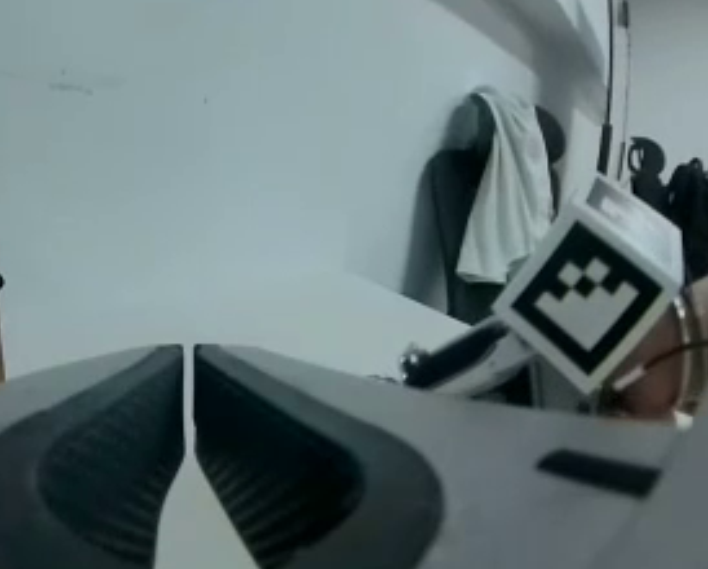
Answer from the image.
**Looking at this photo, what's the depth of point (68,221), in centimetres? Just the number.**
35

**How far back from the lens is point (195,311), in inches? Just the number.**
21

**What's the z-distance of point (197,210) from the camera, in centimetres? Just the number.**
49

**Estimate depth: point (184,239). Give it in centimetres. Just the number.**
49

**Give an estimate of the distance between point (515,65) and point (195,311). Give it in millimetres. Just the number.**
1360

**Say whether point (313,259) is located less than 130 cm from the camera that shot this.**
yep

